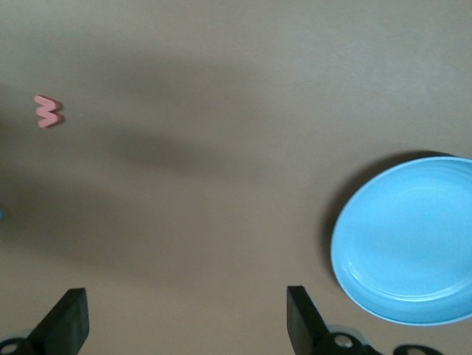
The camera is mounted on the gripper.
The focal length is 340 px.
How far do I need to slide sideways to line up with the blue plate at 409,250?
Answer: 235 millimeters right
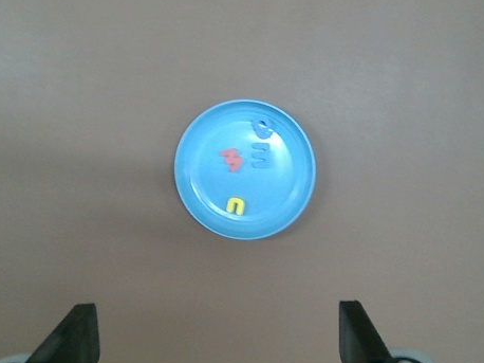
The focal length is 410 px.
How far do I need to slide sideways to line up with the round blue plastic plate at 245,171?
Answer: 14 millimeters right
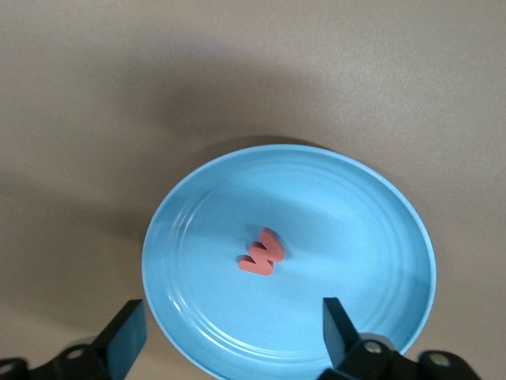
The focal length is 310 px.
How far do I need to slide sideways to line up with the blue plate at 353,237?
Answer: 80 millimeters right
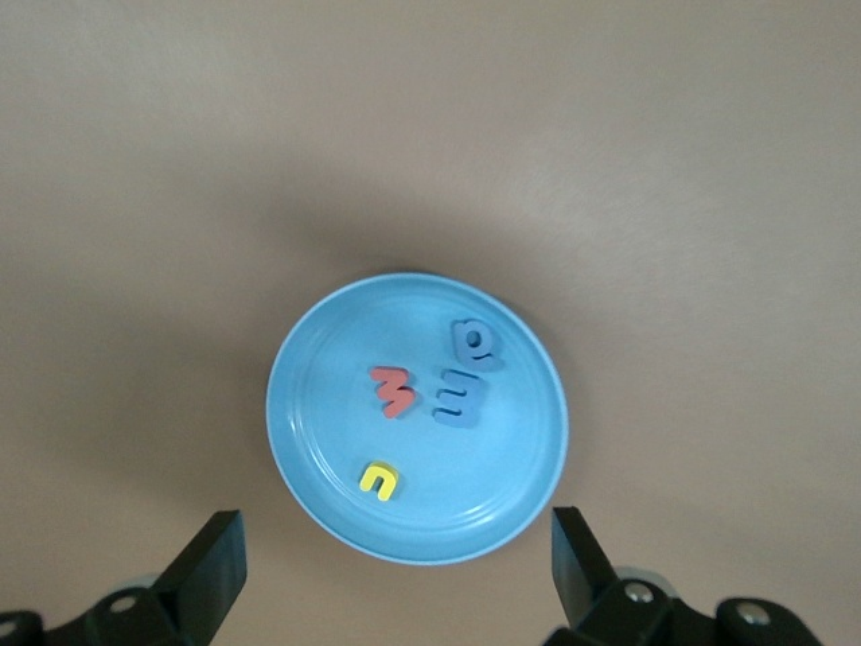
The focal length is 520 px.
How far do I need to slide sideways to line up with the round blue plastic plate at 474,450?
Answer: 40 millimeters right
